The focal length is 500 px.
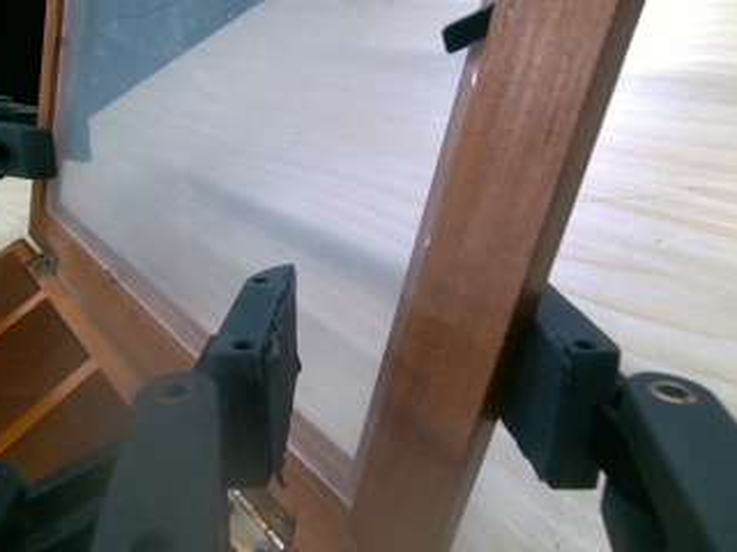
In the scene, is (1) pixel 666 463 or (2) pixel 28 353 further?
(2) pixel 28 353

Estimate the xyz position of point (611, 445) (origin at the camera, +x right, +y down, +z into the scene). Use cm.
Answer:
(3.4, 2.3, 7.0)

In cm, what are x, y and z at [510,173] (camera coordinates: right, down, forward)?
(2.1, -1.5, 7.6)

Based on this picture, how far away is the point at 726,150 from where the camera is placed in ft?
0.701

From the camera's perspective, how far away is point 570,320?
3.11 inches

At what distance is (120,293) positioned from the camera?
0.592 ft

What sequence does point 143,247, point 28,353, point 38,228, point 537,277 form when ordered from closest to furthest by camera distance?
point 537,277 → point 143,247 → point 28,353 → point 38,228

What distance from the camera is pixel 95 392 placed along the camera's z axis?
166mm

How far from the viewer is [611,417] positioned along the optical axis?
2.77 inches

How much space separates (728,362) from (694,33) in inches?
8.22

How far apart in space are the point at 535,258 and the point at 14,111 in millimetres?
283

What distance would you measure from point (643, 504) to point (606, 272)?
140mm

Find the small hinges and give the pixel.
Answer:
(256, 523)

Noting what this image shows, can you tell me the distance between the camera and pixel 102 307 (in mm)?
183

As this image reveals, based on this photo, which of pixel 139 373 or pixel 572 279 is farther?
pixel 572 279

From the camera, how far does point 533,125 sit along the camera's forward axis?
7.4 cm

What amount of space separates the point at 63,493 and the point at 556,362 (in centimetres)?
6.8

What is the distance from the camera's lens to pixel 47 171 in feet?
0.699
